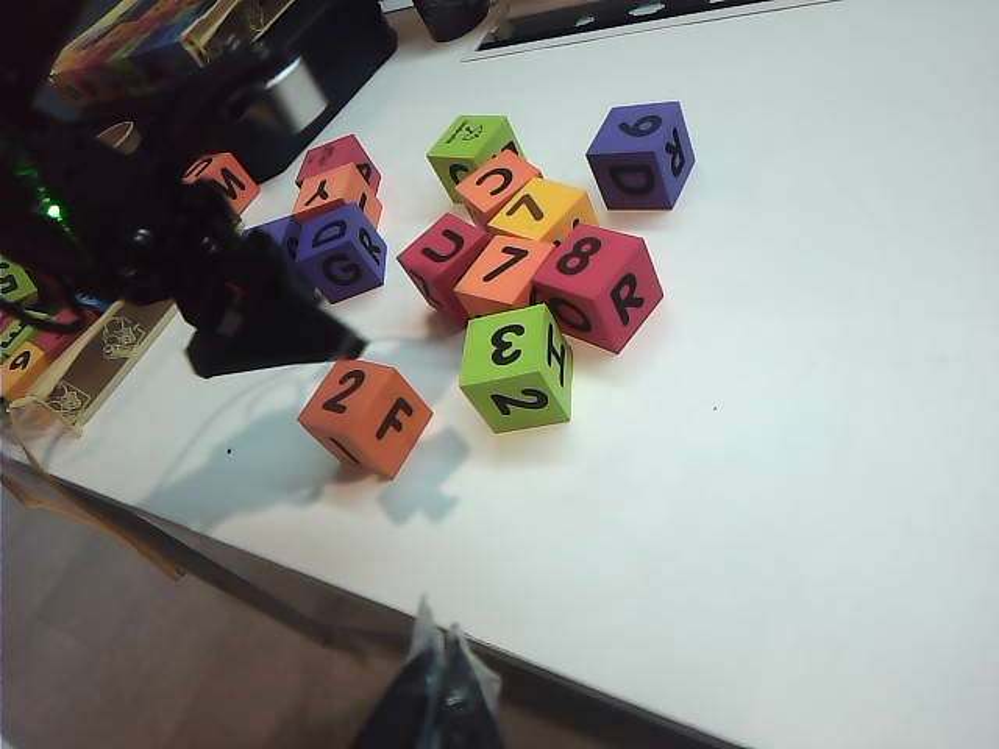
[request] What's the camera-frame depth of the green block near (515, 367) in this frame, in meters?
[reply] 0.385 meters
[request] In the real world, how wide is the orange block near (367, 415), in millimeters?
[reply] 70 millimeters
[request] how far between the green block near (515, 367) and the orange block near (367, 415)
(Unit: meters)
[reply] 0.095 meters
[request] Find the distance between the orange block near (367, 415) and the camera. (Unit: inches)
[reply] 16.3 inches
